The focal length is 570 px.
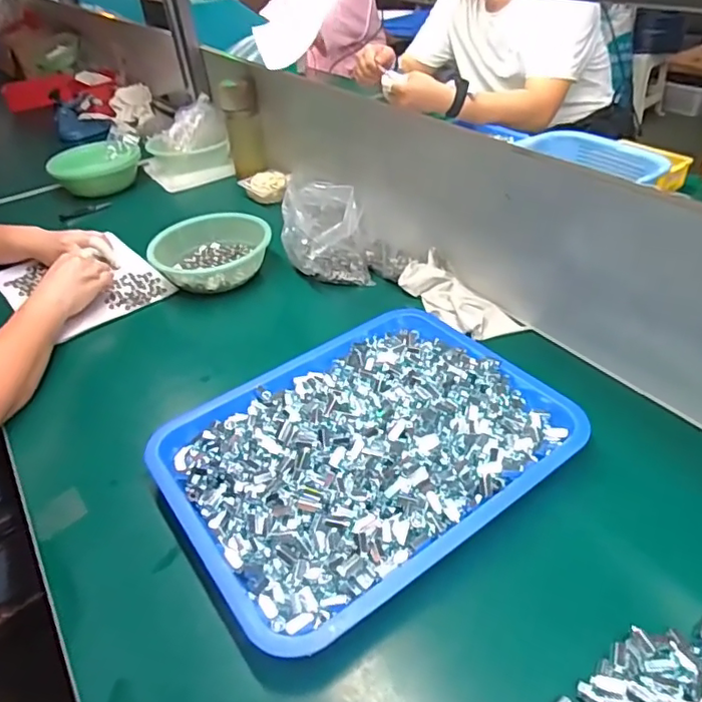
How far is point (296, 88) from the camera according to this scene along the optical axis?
1.076 meters

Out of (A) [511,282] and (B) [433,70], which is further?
(B) [433,70]

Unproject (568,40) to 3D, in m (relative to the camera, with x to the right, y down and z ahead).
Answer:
(0.469, -0.670, 1.238)

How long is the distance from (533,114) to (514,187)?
681 mm

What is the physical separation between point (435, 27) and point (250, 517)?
1.417 m

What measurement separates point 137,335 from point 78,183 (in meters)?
0.538

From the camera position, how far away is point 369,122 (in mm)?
879

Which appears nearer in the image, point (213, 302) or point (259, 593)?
point (259, 593)

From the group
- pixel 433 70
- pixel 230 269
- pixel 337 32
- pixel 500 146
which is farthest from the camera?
pixel 337 32

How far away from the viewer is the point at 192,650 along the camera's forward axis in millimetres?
465

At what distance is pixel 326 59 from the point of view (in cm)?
190.7

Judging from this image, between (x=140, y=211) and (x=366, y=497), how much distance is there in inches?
34.84

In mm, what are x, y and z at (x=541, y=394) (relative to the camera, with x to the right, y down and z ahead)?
(205, 47, 620)

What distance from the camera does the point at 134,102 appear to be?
1.608m

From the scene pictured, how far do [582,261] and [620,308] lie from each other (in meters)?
0.066

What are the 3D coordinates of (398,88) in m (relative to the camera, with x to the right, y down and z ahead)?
(0.100, -0.550, 1.202)

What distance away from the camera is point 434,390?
2.004 ft

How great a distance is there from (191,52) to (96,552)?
1.117 meters

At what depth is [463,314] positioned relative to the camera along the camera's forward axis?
2.440 feet

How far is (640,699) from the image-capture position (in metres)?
0.394

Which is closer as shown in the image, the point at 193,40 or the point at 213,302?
the point at 213,302

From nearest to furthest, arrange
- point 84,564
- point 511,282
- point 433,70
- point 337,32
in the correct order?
point 84,564 < point 511,282 < point 433,70 < point 337,32

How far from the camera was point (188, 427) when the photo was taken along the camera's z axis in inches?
24.39
